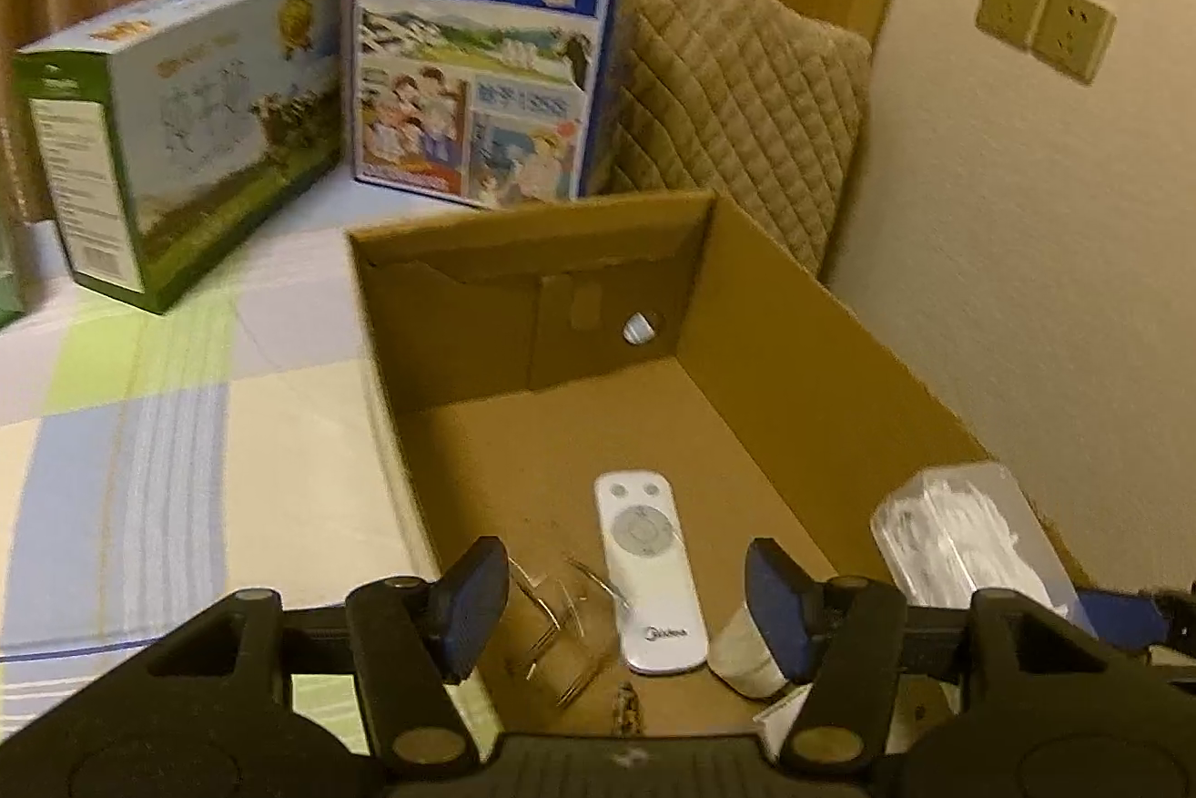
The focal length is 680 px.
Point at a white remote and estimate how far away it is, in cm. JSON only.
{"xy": [659, 618], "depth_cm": 30.8}
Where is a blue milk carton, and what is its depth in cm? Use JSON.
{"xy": [492, 1], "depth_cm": 45.2}
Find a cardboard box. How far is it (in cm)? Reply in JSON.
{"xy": [184, 112], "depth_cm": 36.9}
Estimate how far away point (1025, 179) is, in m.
0.651
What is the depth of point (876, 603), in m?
0.093
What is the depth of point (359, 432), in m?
0.379
